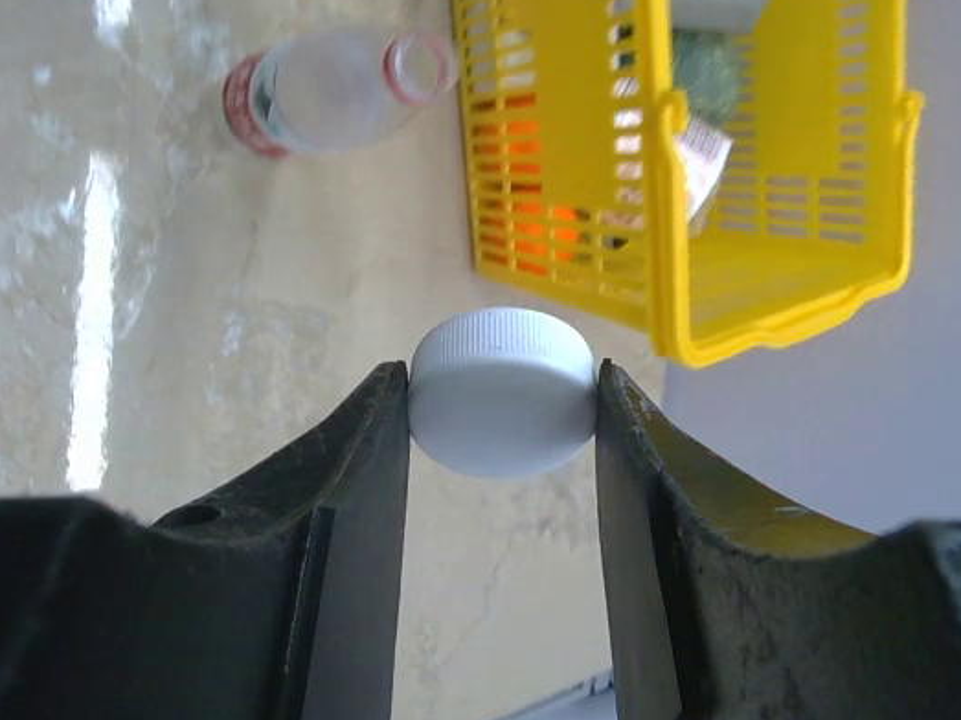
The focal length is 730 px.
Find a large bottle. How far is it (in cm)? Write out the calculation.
Pixel: (339, 89)
Opposite edges: (329, 28), (352, 147)
Apparent size = √((352 − 329)² + (147 − 28)²) = 121 px
Actual size ≈ 5.7 cm
Depth = focal length × actual size ÷ apparent size = 730 × 5.7 ÷ 121 = 34.4 cm
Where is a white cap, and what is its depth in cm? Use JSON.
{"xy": [502, 379], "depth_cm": 13.7}
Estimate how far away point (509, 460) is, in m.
0.15
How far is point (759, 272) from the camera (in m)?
0.60
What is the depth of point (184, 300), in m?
0.47
